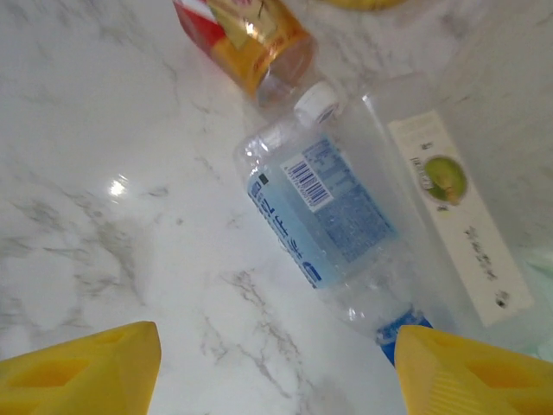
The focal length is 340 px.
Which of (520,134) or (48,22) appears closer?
(520,134)

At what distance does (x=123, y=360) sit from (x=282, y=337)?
16.5 cm

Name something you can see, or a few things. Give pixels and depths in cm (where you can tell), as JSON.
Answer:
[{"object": "clear blue-labelled bottle", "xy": [320, 215]}, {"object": "clear pale-labelled bottle", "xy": [449, 207]}, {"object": "red-and-gold-labelled bottle", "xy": [251, 35], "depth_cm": 21.0}]

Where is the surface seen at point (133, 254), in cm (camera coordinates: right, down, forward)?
(-9.8, 3.0, 23.2)

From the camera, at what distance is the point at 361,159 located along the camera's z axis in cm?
20.5

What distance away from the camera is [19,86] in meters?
0.254

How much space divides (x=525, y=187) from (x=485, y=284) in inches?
2.34

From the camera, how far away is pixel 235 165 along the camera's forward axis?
0.817 ft

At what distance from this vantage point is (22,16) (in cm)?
26.6

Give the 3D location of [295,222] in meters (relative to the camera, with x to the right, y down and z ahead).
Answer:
(0.011, 0.007, 0.186)

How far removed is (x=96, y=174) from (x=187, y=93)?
3.52 inches

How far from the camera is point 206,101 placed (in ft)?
0.848

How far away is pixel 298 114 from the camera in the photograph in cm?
22.2

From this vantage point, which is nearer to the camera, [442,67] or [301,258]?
[301,258]

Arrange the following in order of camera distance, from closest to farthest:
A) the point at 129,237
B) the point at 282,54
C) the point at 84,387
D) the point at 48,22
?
the point at 84,387 → the point at 282,54 → the point at 129,237 → the point at 48,22

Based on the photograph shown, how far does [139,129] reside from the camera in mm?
251

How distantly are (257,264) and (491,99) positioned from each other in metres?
0.173

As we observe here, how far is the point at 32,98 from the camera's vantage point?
0.828ft
